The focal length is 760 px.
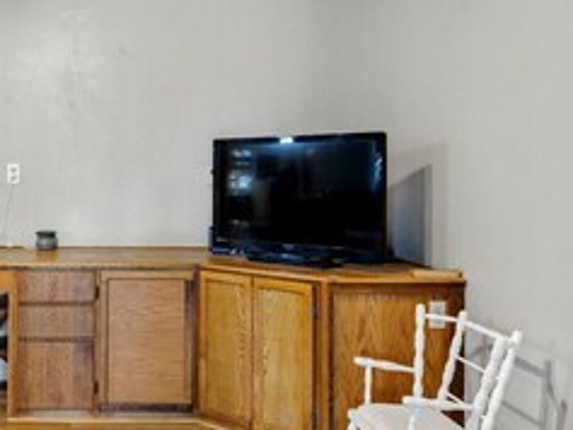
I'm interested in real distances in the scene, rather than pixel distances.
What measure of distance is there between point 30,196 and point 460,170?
2.26 metres

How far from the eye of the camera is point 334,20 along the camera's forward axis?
178 inches

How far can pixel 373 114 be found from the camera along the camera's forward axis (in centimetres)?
430

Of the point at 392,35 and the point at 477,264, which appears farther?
the point at 392,35

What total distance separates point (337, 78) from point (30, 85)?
1.76 metres

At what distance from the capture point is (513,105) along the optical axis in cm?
307

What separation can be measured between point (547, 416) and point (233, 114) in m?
2.25

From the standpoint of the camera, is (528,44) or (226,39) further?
(226,39)

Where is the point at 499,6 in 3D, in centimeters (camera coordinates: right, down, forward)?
(77, -80, 316)

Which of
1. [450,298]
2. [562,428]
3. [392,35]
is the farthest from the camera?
[392,35]

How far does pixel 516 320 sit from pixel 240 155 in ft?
4.80

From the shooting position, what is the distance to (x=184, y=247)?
438cm

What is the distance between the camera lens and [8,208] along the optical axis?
4143 millimetres

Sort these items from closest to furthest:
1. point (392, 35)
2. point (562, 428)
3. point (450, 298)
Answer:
point (562, 428)
point (450, 298)
point (392, 35)

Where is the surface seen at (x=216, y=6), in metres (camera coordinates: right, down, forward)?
(-0.40, -1.20, 4.36)

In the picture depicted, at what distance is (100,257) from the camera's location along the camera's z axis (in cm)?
379

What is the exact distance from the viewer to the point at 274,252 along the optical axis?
12.2ft

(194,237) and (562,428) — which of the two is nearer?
(562,428)

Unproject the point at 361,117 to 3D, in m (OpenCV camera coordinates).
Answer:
(0.38, -0.55, 4.43)

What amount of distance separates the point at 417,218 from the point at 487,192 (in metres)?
0.62

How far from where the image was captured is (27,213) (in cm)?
418

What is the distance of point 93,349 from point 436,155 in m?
1.82

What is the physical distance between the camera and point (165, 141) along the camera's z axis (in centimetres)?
433
